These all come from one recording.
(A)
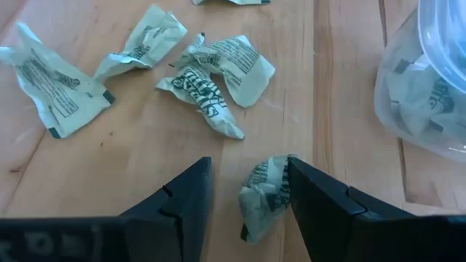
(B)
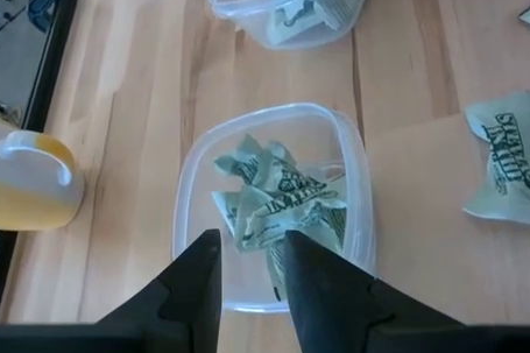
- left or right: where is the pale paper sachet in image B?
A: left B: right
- B
